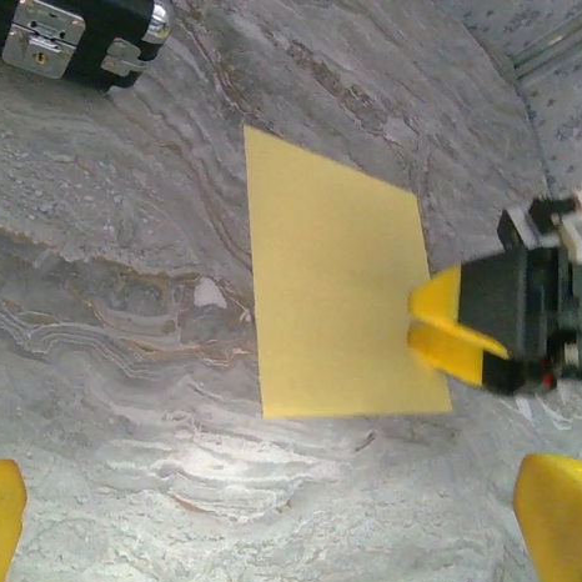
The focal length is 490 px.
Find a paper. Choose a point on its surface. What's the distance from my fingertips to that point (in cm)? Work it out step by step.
Where the fingertips would meet: at (266, 484), depth ~ 9.3 cm
Paper: at (337, 249), depth ~ 36.4 cm
Ahead = object depth - fingertip depth = 36.4 - 9.3 = 27.1 cm
Right of the fingertips ~ 5.7 cm
Down from the fingertips ~ -7.3 cm
Distance = sqrt(ahead**2 + right**2 + down**2) = sqrt(27.1**2 + 5.7**2 + (-7.3)**2) = 28.6 cm
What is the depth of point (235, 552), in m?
0.251
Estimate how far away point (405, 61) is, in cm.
51.4
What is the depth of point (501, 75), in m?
0.688
